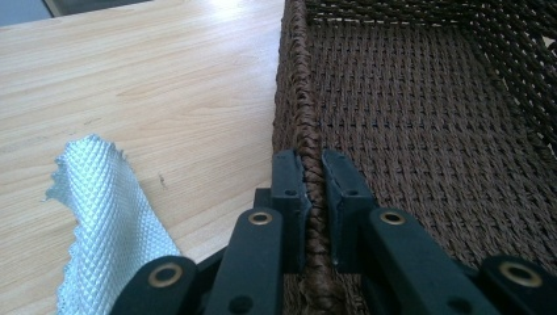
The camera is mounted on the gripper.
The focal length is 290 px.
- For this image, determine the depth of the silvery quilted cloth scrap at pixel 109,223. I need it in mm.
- 153 mm
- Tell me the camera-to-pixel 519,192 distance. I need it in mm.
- 223 mm
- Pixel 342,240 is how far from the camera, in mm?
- 81 mm
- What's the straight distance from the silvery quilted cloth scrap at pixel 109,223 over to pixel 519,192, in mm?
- 289 mm
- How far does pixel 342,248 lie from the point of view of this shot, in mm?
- 81 mm
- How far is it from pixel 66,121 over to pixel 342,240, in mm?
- 282 mm
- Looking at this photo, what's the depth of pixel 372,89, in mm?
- 290 mm
